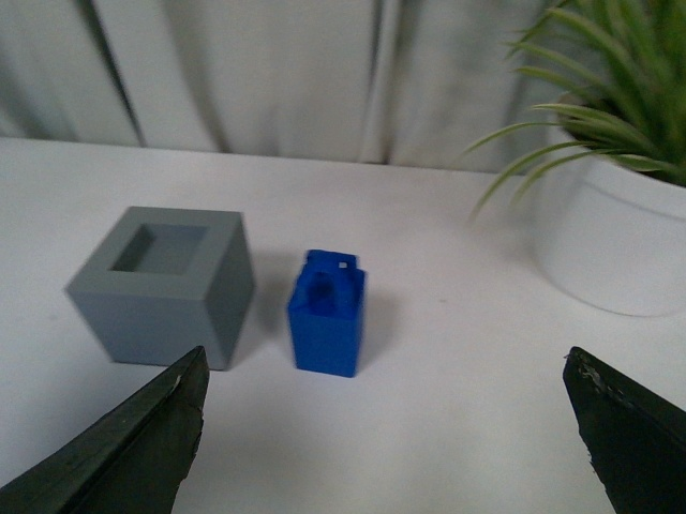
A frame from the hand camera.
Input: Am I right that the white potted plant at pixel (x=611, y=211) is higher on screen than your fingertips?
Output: yes
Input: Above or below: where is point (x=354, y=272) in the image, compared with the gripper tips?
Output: above
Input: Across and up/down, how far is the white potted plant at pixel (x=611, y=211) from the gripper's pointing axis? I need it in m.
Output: 0.183 m right and 0.050 m down
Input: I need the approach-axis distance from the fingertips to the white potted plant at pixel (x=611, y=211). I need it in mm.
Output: roughly 205 mm
